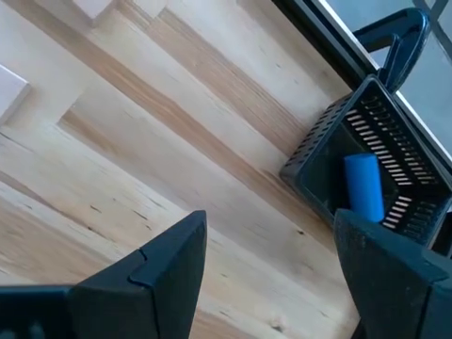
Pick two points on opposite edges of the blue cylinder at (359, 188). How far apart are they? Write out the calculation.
Actual size ≈ 3.0 cm
Edge pixels: (348, 190), (380, 186)
Size in pixels = √((380 - 348)² + (190 - 186)²) = 32 px
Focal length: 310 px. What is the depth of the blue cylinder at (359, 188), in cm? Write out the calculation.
Distance from the camera = focal length · actual size / size in pixels = 310 · 3.0 / 32 = 29.1 cm
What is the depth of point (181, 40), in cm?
22.9
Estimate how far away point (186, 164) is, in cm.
23.6
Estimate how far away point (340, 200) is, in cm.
30.1
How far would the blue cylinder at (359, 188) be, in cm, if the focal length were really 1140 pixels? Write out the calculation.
Distance from the camera = focal length · actual size / size in pixels = 1140 · 3.0 / 32 = 106.9 cm
